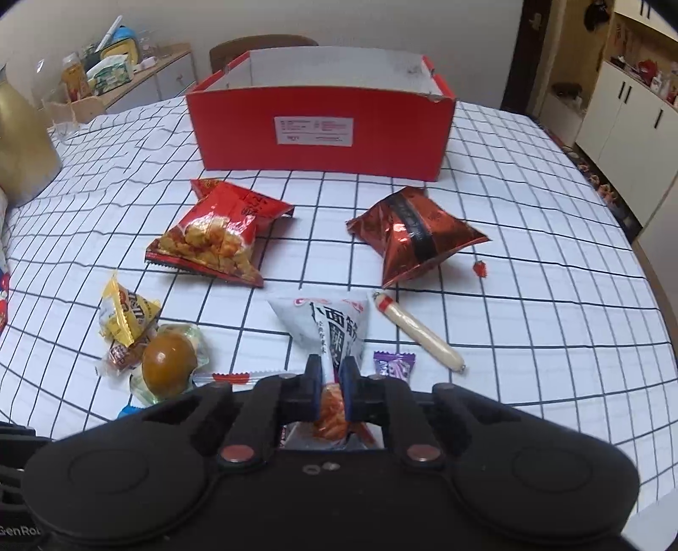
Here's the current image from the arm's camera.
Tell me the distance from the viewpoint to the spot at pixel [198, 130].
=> 30.0 centimeters.
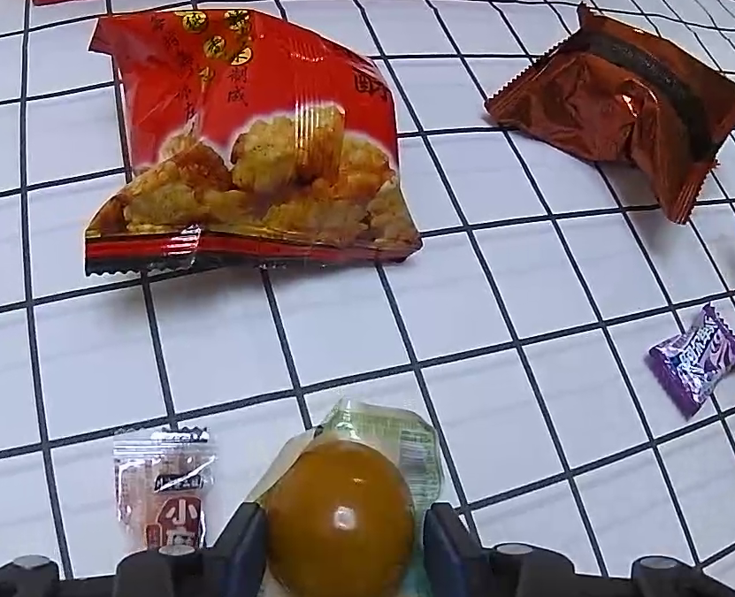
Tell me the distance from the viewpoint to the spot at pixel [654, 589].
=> 8.2 centimeters.
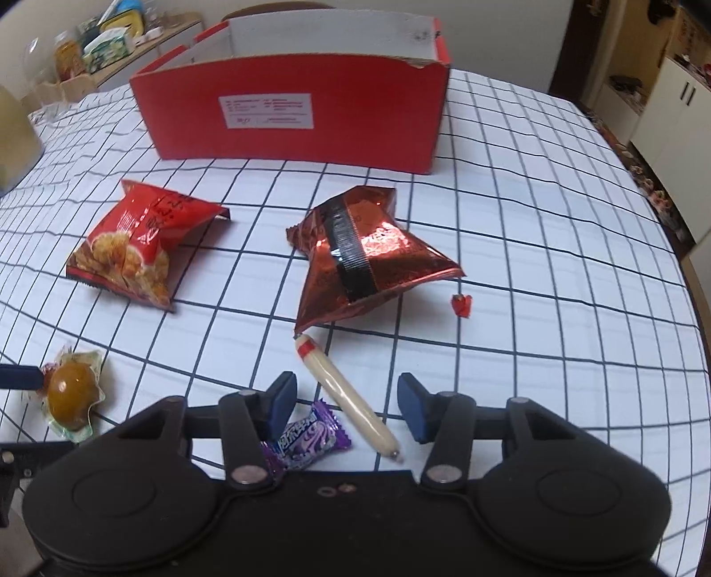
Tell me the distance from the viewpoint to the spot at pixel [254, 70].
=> 19.4 centimeters.
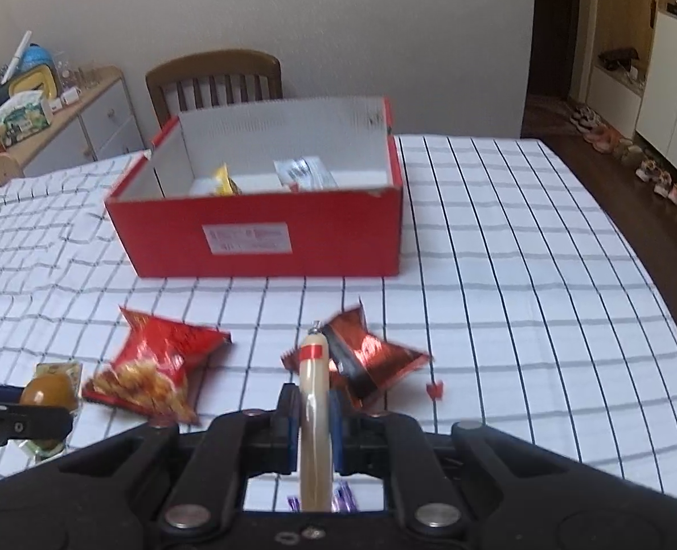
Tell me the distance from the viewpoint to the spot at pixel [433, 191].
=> 52.1 centimeters.
